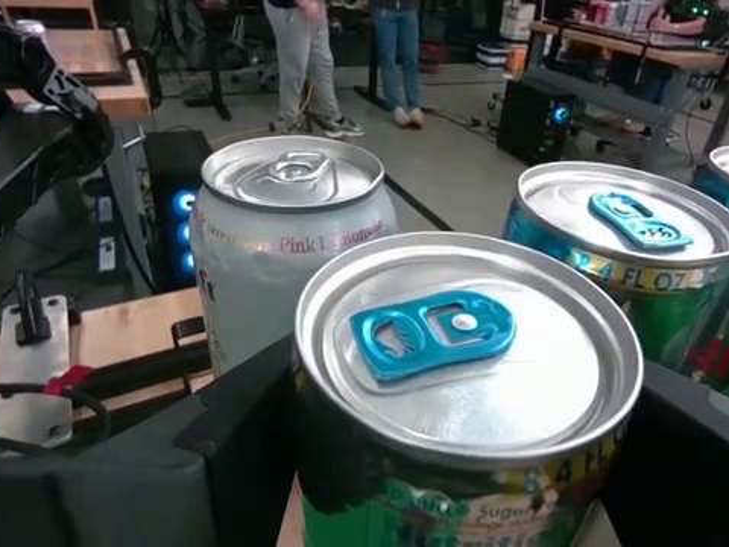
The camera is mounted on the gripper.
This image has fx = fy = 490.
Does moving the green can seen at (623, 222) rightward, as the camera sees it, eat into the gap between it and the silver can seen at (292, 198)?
no

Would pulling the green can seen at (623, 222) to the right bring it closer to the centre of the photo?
no

